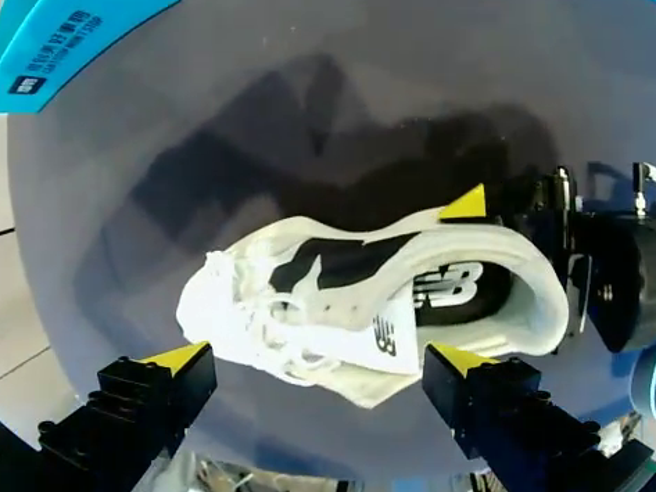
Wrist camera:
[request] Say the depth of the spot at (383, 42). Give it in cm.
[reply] about 19.1 cm
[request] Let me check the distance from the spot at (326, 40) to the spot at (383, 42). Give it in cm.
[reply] about 4.7 cm
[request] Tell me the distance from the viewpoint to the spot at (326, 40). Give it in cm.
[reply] about 19.8 cm
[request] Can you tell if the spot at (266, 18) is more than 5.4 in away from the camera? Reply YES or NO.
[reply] YES
